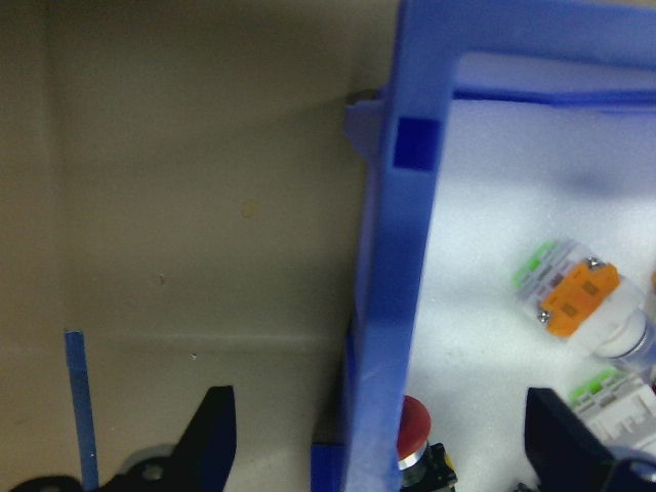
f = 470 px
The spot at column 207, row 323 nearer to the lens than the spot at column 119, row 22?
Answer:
no
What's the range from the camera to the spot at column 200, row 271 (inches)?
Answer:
roughly 8.9 inches
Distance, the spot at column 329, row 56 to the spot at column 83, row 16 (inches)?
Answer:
roughly 4.0 inches
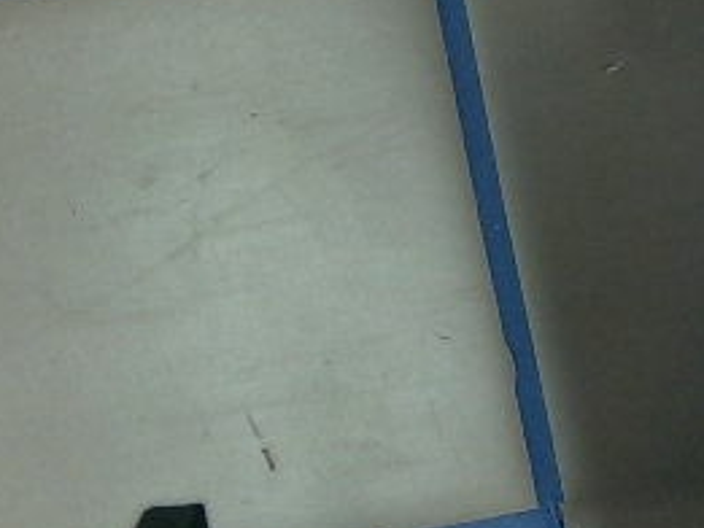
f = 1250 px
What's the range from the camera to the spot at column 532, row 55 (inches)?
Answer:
roughly 17.2 inches
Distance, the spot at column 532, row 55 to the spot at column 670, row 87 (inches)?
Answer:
roughly 2.0 inches
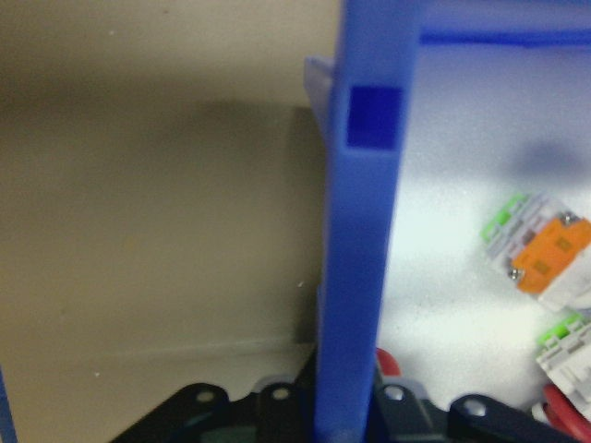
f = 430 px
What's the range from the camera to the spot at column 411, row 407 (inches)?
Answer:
roughly 4.2 inches
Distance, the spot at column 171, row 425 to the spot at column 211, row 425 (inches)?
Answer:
roughly 0.4 inches
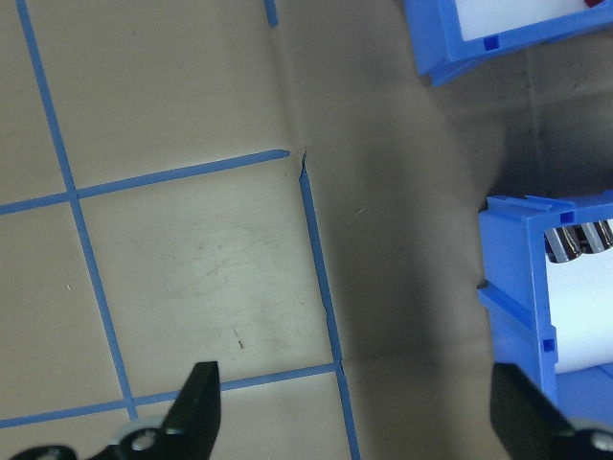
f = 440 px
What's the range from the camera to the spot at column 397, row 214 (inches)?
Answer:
roughly 18.1 inches
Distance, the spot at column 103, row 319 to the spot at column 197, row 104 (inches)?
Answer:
roughly 10.0 inches
